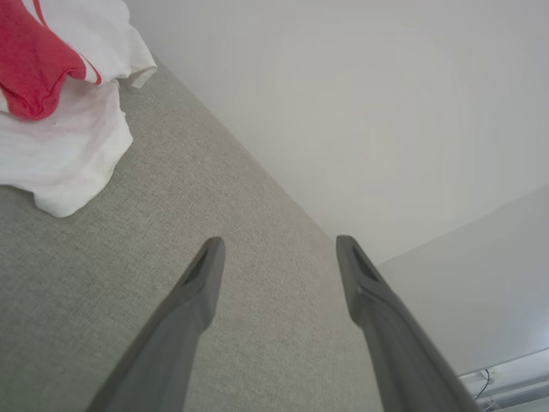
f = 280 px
**From the garment at (34, 115), how far is the spot at pixel (238, 277) in centimeters? Number only.**
18.0

**I'd like the distance from the camera to the spot at pixel (99, 189). In centimeters, please. Number only.**
18.6

**Is the spot at pixel (230, 85) or is the garment at (34, 115) the farther one from the camera?**
spot at pixel (230, 85)

**Compute the depth of the spot at pixel (516, 19) in camera coordinates. In centimeters, please. Number only.**
42.8

**What is the depth value of the spot at pixel (481, 58) in centimeters? Number only.**
47.0

